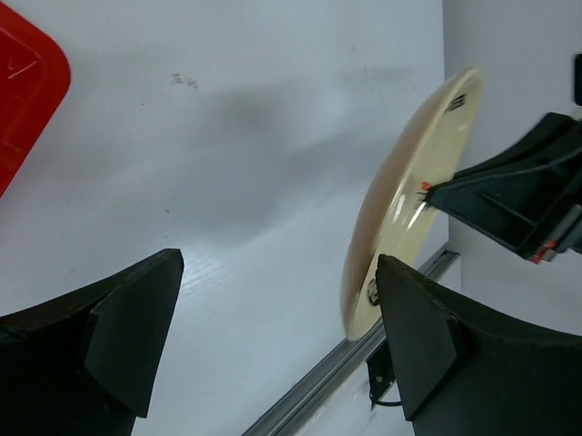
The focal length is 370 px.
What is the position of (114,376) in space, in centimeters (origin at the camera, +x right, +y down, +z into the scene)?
(-4.6, 4.1, 9.6)

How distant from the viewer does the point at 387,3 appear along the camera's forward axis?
53.5 centimetres

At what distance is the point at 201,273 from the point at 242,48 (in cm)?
22.5

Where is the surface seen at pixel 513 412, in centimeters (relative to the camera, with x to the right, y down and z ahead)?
(3.7, 3.2, 6.1)

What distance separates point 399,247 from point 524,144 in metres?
0.12

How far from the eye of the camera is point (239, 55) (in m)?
0.36

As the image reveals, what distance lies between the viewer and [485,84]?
0.69 metres

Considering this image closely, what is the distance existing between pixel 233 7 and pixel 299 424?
1.668 feet

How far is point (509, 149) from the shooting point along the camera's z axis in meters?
0.28

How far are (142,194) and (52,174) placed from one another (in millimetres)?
67

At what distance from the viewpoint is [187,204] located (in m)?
0.34

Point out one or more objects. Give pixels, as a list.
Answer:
- plate (405, 200)

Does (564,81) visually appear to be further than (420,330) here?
Yes

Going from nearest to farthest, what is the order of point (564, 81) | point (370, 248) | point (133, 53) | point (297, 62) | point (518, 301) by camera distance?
point (370, 248) → point (133, 53) → point (297, 62) → point (564, 81) → point (518, 301)

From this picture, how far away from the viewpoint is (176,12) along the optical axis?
31.2 centimetres

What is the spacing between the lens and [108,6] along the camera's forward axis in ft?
0.90

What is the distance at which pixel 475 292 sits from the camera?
854 mm

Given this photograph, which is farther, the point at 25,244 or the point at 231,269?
the point at 231,269
